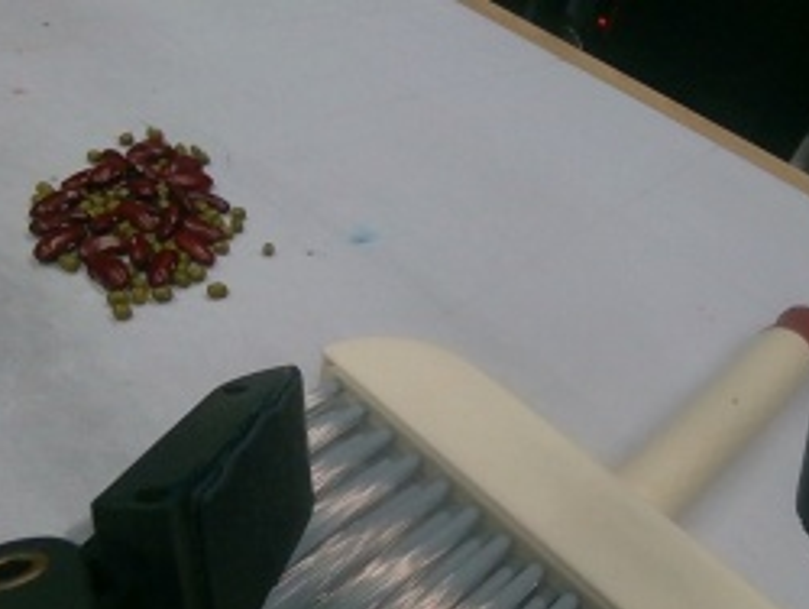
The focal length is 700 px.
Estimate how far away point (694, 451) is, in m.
0.199
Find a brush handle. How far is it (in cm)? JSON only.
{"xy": [690, 451], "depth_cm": 19.9}
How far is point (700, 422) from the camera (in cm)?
20.9
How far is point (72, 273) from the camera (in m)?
0.198
